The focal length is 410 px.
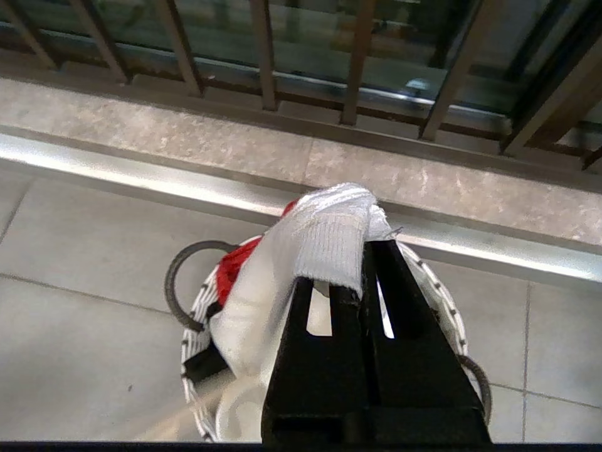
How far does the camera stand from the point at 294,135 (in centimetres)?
70.6

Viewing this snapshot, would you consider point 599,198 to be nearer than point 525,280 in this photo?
Yes

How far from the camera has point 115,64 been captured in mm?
647

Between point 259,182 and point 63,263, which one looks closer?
point 259,182

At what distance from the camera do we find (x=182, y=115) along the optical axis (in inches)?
28.54

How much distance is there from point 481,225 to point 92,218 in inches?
33.18

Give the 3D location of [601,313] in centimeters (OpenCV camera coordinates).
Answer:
(64.5, 18.7, 85.2)

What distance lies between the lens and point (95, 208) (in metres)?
0.977

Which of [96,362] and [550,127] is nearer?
[550,127]

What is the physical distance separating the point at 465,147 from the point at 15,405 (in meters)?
0.986

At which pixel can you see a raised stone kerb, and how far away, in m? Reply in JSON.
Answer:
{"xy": [222, 144], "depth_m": 0.707}

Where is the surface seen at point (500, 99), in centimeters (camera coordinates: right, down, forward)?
(28.6, -18.1, 57.6)

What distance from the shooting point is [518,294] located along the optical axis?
87.5cm

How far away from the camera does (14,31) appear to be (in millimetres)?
688

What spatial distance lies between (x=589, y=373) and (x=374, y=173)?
0.628 m

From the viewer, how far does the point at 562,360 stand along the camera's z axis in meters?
0.829

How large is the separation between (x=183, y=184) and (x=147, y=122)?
0.188 m

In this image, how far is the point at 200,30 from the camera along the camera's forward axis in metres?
0.565
